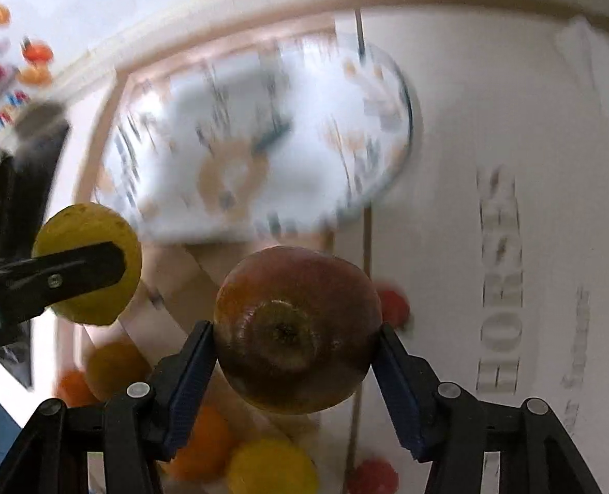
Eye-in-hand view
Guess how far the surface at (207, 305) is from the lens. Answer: Roughly 22.1 cm.
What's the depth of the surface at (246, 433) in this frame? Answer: Roughly 19.3 cm.
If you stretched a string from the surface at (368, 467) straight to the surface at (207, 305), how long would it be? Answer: Roughly 15.5 cm.
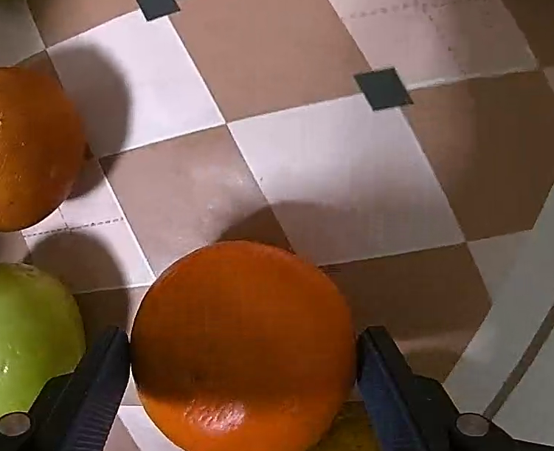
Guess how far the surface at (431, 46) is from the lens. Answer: Roughly 12.4 cm.
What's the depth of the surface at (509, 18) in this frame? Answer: Roughly 11.7 cm.
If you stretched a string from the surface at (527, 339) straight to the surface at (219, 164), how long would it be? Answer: Roughly 11.5 cm.
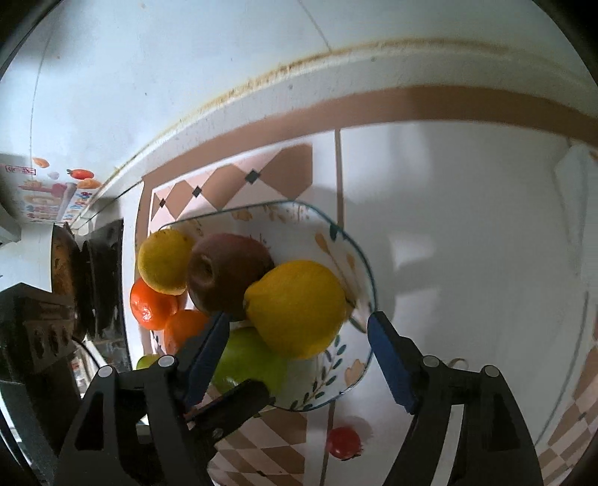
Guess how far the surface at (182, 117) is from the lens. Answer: Roughly 19.6 cm.
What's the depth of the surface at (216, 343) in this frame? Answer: Roughly 9.1 cm.
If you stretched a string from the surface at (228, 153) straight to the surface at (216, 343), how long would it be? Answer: Roughly 19.5 cm.
